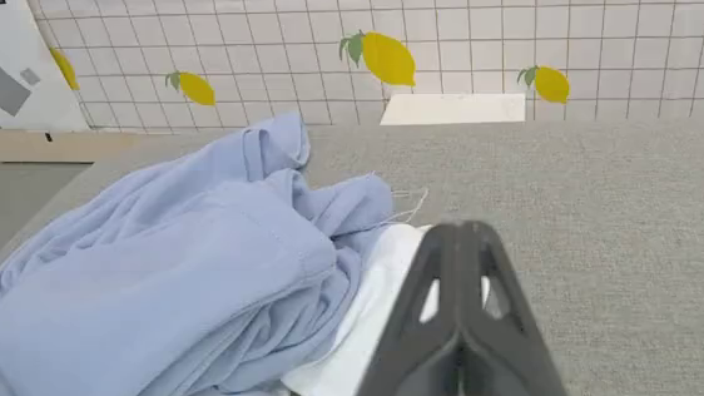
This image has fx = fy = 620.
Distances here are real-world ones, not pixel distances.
distance the spot at pixel 670,14 and the spot at pixel 138,89
Roughly is fine.

approx. 88 centimeters

How far is the spot at pixel 352,246 from where the picture was taken? Roughly is fine.

approx. 31 centimeters

Find the distance between the spot at pixel 331,90 and the camera. Roughly is fine.

approx. 103 centimeters

Please give distance of the spot at pixel 352,246 from the spot at pixel 34,34. Roughly is fine.

approx. 99 centimeters

Ranking the spot at pixel 231,257 and the spot at pixel 138,89 by distance from the camera, which comes out farther?

the spot at pixel 138,89

Work out how far the spot at pixel 670,14 is from the camera's viewpoint. Roughly is fine.

approx. 83 centimeters

